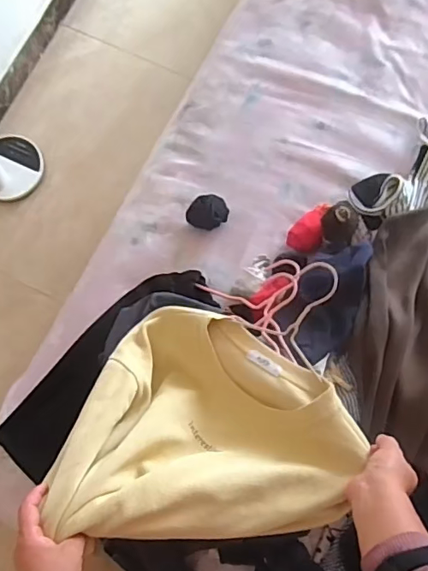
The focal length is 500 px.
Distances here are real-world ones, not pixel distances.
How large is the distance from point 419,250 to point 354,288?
152 millimetres

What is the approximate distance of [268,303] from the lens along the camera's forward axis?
2.659ft

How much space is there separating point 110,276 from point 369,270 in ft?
1.496

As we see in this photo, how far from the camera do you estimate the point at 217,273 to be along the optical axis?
3.006 feet

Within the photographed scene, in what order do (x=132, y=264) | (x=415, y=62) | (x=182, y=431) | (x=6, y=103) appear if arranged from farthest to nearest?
(x=6, y=103)
(x=415, y=62)
(x=132, y=264)
(x=182, y=431)

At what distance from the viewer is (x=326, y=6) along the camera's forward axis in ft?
3.557

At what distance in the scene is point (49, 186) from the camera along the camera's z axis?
60.76 inches

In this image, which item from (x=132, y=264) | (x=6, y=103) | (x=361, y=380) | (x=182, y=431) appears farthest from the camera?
(x=6, y=103)

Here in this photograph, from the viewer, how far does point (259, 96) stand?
104.2cm

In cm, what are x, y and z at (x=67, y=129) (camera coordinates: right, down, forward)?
(-41.9, -41.5, 156.7)

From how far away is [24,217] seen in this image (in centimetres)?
152.9

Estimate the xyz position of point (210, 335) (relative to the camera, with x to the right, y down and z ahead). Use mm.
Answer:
(-6, 78, 727)

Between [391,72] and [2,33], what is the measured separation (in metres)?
1.022

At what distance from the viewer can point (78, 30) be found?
5.426ft

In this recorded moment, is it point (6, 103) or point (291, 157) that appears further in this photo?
point (6, 103)

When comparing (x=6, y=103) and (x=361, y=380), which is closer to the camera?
(x=361, y=380)

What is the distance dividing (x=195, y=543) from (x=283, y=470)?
0.792 feet

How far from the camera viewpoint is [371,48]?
1.063m

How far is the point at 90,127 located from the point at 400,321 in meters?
1.117

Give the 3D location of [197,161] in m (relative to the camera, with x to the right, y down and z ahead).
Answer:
(-0.033, -0.215, 1.022)

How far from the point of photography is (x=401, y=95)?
1026 millimetres

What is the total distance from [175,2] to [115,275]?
112.4 centimetres
